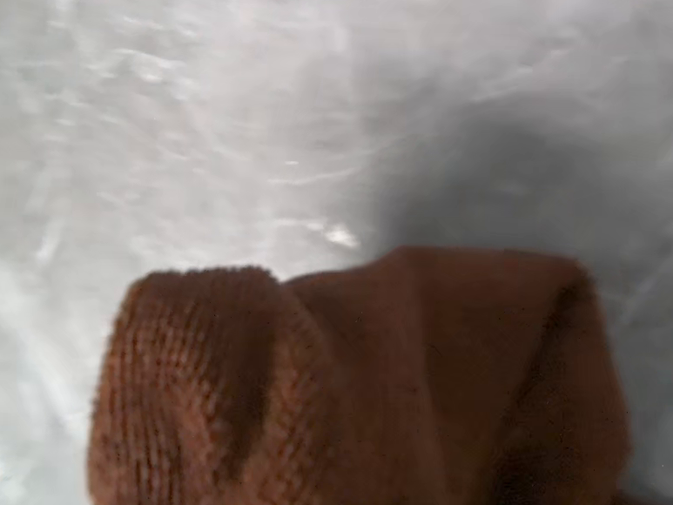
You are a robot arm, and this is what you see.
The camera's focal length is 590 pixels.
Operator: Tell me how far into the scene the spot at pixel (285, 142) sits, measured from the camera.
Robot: 128 millimetres
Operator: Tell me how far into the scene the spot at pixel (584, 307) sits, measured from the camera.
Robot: 107 millimetres
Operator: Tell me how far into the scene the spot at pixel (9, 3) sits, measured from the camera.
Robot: 154 millimetres
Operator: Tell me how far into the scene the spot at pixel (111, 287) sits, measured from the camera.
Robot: 150 millimetres
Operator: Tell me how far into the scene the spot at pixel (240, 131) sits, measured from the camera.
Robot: 132 millimetres
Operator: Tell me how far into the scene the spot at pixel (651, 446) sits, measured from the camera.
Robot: 110 millimetres
